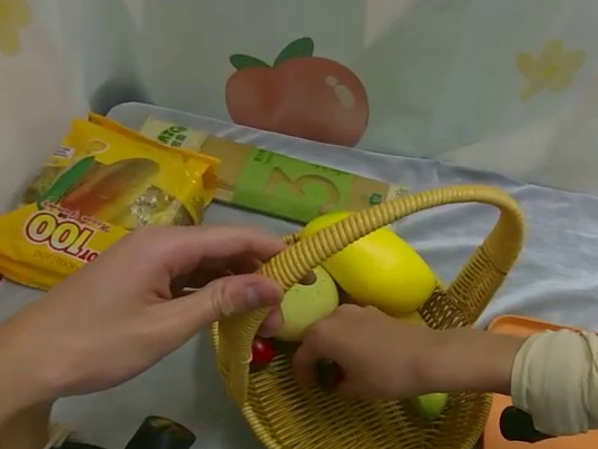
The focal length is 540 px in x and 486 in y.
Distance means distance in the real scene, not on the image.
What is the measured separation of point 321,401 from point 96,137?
0.316 m

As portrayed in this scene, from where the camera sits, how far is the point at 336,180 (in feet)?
1.894

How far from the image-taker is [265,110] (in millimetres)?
631

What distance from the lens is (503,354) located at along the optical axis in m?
0.283

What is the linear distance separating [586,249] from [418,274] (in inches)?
10.85

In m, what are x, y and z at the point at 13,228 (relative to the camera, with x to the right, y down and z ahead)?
(-0.225, 0.007, 0.472)

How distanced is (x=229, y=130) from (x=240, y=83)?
0.191ft

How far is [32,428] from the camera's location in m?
0.245

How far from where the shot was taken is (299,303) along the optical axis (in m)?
0.424

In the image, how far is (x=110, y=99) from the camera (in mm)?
701

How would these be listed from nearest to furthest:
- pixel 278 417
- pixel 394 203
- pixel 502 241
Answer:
1. pixel 394 203
2. pixel 502 241
3. pixel 278 417

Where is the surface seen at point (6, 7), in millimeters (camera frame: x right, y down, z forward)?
(-222, -182, 483)

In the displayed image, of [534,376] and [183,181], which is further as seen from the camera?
[183,181]

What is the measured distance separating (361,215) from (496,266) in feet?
0.511

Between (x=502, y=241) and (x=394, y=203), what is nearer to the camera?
(x=394, y=203)

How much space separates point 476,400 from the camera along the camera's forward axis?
1.314 feet

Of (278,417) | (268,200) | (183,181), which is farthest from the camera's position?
(268,200)

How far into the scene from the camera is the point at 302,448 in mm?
405

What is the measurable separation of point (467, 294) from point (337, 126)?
0.301 meters

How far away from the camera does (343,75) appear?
582 millimetres

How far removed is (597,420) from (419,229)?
0.333 metres

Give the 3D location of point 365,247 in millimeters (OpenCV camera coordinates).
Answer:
(55, 21, 438)
